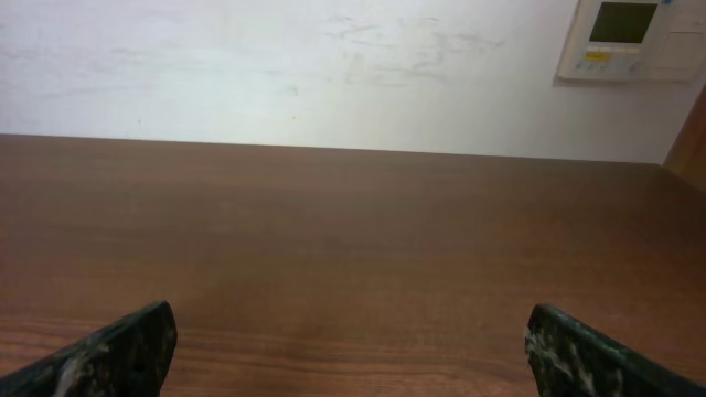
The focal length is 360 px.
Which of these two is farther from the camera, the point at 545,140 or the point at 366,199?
the point at 545,140

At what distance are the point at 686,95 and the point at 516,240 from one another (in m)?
0.434

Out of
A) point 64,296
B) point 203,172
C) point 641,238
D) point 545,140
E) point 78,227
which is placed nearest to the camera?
point 64,296

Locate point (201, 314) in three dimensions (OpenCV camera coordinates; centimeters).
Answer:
(-12.6, 10.0, 30.3)

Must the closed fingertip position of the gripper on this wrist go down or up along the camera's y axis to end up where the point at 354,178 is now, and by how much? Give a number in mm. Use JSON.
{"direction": "up", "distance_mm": 63}

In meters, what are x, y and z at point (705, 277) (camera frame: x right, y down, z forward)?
(0.374, 0.085, 0.374)

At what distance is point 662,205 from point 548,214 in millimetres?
187

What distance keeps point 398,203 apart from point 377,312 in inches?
7.51

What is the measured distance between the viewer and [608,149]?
2.031 feet

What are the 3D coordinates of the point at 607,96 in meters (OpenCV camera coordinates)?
(0.415, -0.162, 0.571)

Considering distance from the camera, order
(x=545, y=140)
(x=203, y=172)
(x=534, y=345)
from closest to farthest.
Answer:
(x=534, y=345)
(x=203, y=172)
(x=545, y=140)

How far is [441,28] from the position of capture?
0.526 meters

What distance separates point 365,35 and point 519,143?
31.9 centimetres

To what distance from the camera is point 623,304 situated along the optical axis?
334 millimetres

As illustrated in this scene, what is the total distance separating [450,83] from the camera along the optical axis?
1.861ft

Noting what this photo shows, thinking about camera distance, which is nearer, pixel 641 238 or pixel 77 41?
pixel 641 238

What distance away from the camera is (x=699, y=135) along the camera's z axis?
56.8 centimetres

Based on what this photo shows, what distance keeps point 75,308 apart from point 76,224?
0.470 feet

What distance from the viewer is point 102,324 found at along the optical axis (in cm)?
29.0

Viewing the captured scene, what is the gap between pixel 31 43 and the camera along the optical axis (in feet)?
1.776

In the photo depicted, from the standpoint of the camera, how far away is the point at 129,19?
523 mm

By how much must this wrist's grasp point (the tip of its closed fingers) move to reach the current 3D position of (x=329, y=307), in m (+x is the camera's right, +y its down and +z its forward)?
(-0.018, 0.063, 0.222)

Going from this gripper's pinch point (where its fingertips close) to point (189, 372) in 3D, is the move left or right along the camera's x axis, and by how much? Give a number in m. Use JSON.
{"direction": "left", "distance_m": 0.116}

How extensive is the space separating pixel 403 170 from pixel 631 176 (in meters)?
0.380

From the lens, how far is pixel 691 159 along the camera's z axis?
0.580 m

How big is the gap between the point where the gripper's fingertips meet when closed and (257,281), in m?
0.264

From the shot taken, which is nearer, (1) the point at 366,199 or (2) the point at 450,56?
(1) the point at 366,199
